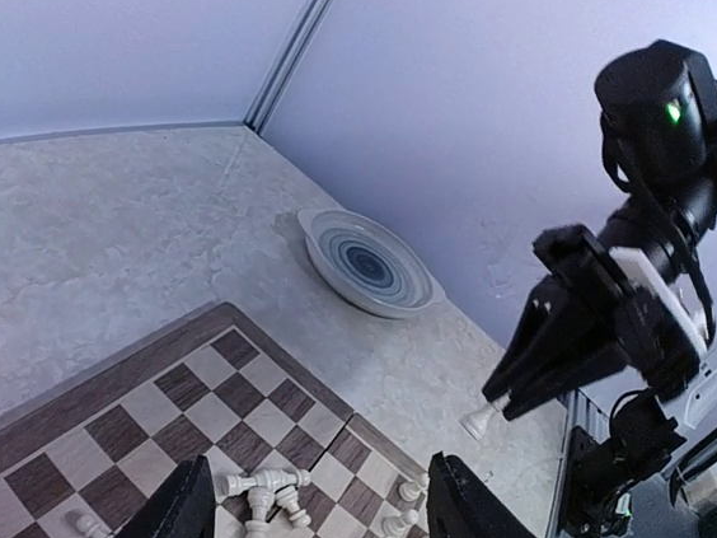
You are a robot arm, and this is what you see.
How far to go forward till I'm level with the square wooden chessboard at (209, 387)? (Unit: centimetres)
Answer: Approximately 17.1 cm.
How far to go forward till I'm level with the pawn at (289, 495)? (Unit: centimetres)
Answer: Approximately 10.0 cm.
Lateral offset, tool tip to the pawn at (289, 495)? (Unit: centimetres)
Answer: 1.6 cm left to line up with the pawn at (289, 495).
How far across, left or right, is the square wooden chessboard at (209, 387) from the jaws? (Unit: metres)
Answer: 0.075 m left or so.
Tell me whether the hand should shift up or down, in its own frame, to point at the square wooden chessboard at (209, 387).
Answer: For pointing at the square wooden chessboard at (209, 387), the required vertical shift in the gripper frame is down.
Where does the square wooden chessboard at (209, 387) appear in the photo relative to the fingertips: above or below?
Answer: The square wooden chessboard at (209, 387) appears above the fingertips in the photo.
